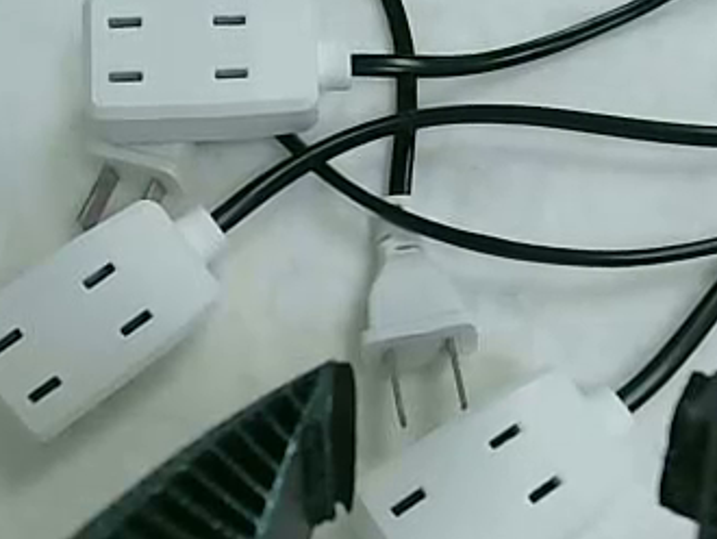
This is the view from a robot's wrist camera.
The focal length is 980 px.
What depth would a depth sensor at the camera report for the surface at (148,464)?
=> The camera is 0.211 m from the surface at (148,464).
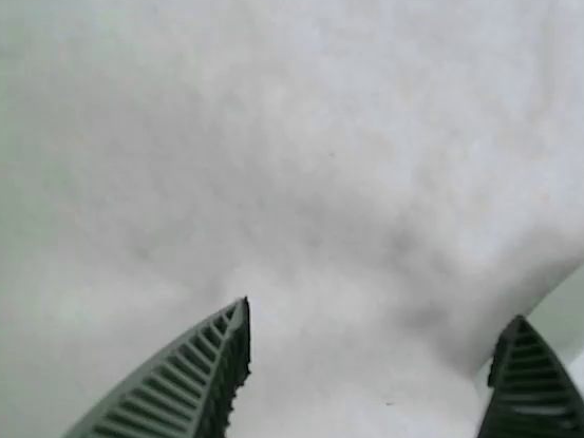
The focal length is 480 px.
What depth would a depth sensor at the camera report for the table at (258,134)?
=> The camera is 0.118 m from the table at (258,134).
